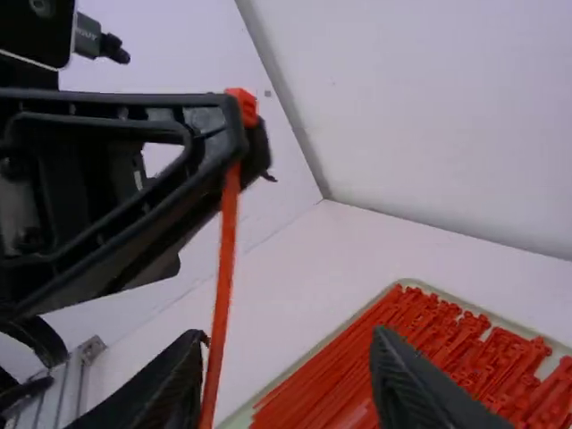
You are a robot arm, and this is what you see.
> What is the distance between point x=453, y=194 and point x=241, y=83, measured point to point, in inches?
Roughly 19.8 inches in a straight line.
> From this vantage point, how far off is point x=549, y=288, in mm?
I'd estimate 421 millimetres.
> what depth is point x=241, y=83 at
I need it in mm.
Somewhere near 782 millimetres.
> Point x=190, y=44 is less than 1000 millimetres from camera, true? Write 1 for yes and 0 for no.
1
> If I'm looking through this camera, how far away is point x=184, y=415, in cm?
Somewhere near 8.1 centimetres.
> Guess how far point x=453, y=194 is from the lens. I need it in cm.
Looks like 57.7 centimetres.
